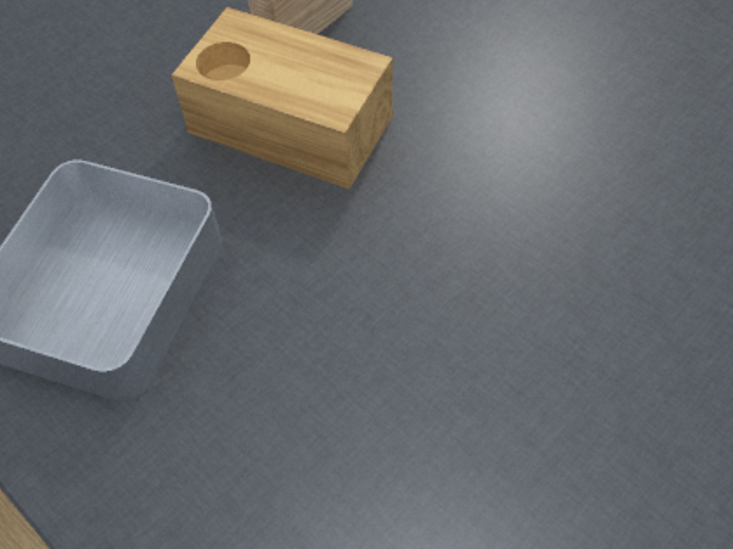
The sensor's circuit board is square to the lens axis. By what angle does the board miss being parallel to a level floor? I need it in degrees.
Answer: 33
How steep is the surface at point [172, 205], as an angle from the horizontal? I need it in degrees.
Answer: 90
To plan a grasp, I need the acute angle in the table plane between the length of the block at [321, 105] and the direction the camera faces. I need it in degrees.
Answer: 62
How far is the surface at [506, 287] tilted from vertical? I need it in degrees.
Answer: 90
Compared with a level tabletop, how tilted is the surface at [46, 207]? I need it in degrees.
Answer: 90
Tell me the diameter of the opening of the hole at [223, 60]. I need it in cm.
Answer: 3
